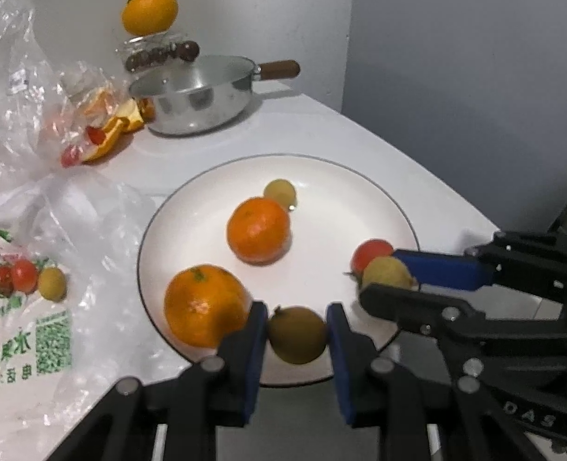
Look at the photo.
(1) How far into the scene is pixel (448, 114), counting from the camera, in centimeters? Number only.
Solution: 39.1
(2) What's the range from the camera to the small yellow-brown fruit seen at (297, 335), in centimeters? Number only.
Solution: 10.2
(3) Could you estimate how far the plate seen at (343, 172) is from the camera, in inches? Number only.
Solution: 8.6
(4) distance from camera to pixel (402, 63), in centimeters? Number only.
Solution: 40.0
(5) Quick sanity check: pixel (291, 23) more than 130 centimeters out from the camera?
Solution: no
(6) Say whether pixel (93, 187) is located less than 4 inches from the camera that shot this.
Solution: no
